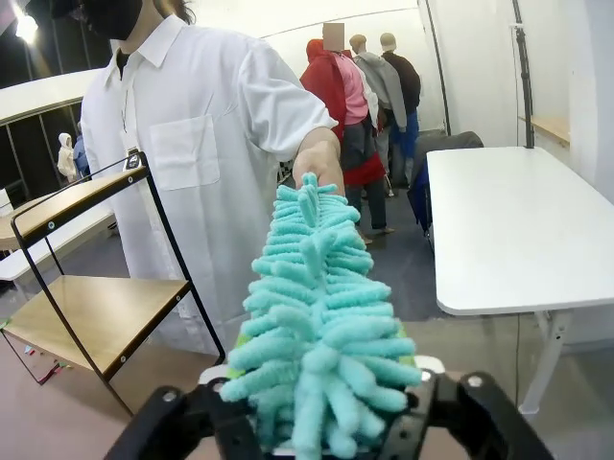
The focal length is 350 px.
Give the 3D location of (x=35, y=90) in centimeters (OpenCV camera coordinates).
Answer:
(-515.9, -282.3, 465.2)

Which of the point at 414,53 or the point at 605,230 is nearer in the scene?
the point at 605,230

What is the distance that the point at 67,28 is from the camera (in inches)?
184.16

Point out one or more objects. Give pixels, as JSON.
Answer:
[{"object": "duster", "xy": [312, 287]}]

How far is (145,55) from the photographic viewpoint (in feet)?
1.801

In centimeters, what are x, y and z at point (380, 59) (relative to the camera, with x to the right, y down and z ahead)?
(61.5, -151.5, 261.2)

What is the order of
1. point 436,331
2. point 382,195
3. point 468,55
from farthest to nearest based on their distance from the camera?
point 468,55 → point 382,195 → point 436,331

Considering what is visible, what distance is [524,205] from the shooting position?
2.743ft

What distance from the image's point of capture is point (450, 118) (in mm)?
3028

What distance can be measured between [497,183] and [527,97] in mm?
637

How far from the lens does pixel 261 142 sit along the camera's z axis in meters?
0.609

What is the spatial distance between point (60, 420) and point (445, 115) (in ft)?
11.547

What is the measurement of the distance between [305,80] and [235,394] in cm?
225.4

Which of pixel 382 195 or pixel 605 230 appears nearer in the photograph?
pixel 605 230

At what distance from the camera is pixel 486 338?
1.432m

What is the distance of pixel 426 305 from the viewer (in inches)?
69.43

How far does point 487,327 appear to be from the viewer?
150.0cm

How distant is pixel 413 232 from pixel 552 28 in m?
2.535
